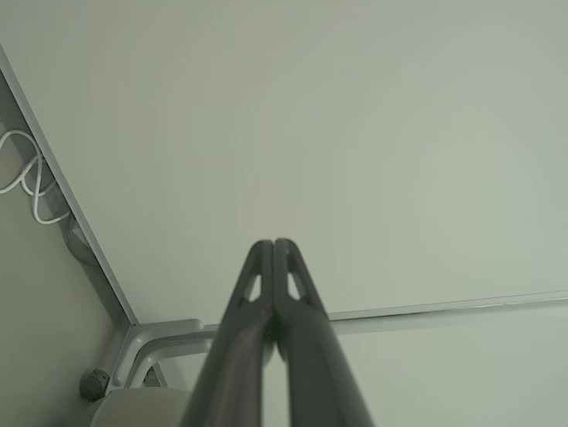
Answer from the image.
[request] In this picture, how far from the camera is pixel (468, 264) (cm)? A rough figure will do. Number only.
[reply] 83
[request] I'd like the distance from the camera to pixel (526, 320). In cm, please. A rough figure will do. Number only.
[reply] 89
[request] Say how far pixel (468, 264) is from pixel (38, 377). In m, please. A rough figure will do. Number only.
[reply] 0.90
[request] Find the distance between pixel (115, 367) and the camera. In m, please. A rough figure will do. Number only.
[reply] 0.86
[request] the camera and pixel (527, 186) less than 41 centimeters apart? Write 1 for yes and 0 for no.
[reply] 0
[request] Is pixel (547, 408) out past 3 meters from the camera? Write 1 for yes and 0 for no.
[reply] 0
